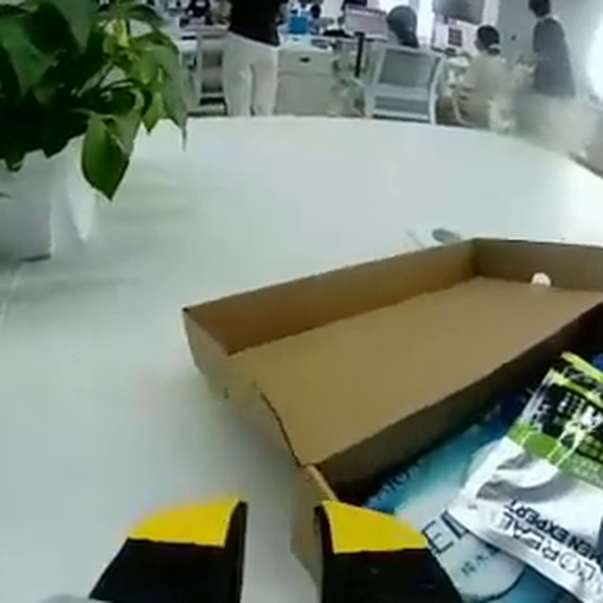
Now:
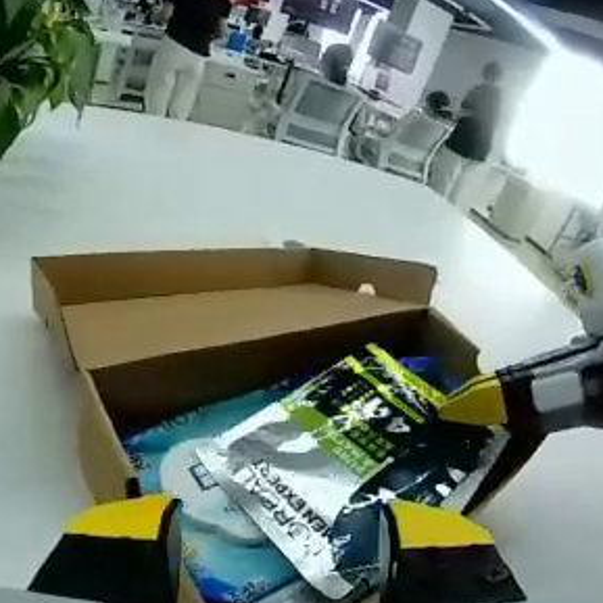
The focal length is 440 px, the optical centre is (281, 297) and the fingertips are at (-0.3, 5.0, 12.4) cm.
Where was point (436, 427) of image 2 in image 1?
out of view
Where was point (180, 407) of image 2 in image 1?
[399, 464]
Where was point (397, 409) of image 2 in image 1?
out of view
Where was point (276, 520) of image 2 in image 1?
[546, 557]
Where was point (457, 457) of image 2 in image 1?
out of view
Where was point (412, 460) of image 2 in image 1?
out of view
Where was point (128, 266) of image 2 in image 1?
[288, 297]
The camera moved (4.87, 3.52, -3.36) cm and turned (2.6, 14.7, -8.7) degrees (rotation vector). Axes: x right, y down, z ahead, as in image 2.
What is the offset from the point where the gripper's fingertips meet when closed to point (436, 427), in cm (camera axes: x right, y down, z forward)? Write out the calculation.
Same point in image 1: out of view, so can't triangulate
Depth ≈ 27.0 cm
Right of the camera ≈ 10.3 cm
Down from the camera ≈ 8.5 cm
From the fingertips = (right, down, depth) - fingertips = (10.3, 8.5, 27.0) - (-0.3, 5.0, 12.4) = (10.6, 3.5, 14.6) cm
Would the fingertips close on that exact spot? no
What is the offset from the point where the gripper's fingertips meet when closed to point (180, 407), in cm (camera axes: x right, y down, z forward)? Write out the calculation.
Same point in image 1: (399, 464)
Lens distortion: too large to triangulate
Depth ≈ 24.9 cm
Right of the camera ≈ -5.9 cm
Down from the camera ≈ 6.5 cm
From the fingertips = (right, down, depth) - fingertips = (-5.9, 6.5, 24.9) - (-0.3, 5.0, 12.4) = (-5.6, 1.5, 12.5) cm
Would the fingertips close on that exact spot? no
